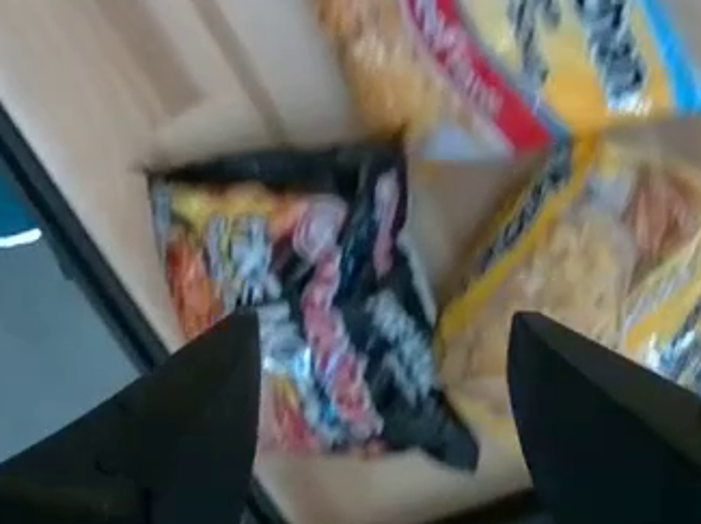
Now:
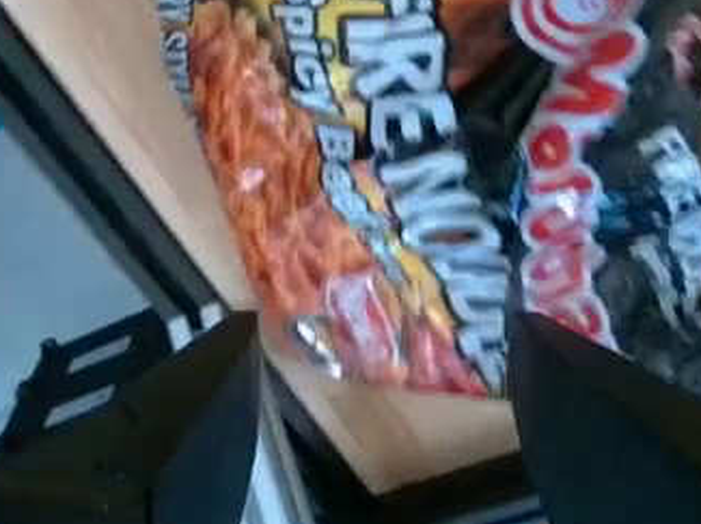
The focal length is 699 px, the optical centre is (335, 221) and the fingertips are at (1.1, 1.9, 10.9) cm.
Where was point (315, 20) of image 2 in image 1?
[220, 238]
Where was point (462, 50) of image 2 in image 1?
[276, 256]
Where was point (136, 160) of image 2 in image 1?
[148, 309]
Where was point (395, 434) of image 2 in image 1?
[323, 507]
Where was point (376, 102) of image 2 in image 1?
[245, 279]
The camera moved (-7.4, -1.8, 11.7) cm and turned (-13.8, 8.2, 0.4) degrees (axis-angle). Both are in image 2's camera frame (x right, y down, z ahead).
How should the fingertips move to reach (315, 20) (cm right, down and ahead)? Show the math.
Match in image 1: (220, 238)
Lens distortion: small
With the camera's turn undone = (220, 238) rotated by (13.8, -8.2, -0.4) degrees = (109, 66)
Disparity in x = 109 - 315 = -206 px
Pixels from centre = 109 - 335 = -226 px
Depth = (focal length · move right - pixels from centre · move ahead) / disparity = (699 · (-7.4) - (-226) · 11.7) / (-206) = (-5172.6 - (-2644.2)) / (-206) = -2528.4 / (-206) = 12.3 cm
Right of the camera = (x - centre x) · depth / focal length = (315 - 335) · 12.3 / 699 = -0.4 cm
Down from the camera = (y - centre y) · depth / focal length = (20 - 221) · 12.3 / 699 = -3.5 cm
From the fingertips = (right, down, depth) - fingertips = (-0.4, -3.5, 12.3) - (1.1, 1.9, 10.9) = (-1.5, -5.4, 1.4) cm
Would the fingertips close on that exact spot? no
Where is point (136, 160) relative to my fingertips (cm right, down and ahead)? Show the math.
Match in image 1: (148, 309)
Lens distortion: small
With the camera's turn undone = (148, 309) rotated by (13.8, -8.2, -0.4) degrees = (36, 141)
Disparity in x = 36 - 136 = -100 px
Pixels from centre = 36 - 335 = -299 px
Depth = (focal length · move right - pixels from centre · move ahead) / disparity = (699 · (-7.4) - (-299) · 11.7) / (-100) = (-5172.6 - (-3498.3)) / (-100) = -1674.3 / (-100) = 16.7 cm
Right of the camera = (x - centre x) · depth / focal length = (136 - 335) · 16.7 / 699 = -4.8 cm
Down from the camera = (y - centre y) · depth / focal length = (160 - 221) · 16.7 / 699 = -1.5 cm
From the fingertips = (right, down, depth) - fingertips = (-4.8, -1.5, 16.7) - (1.1, 1.9, 10.9) = (-5.9, -3.4, 5.8) cm
Would the fingertips close on that exact spot? no
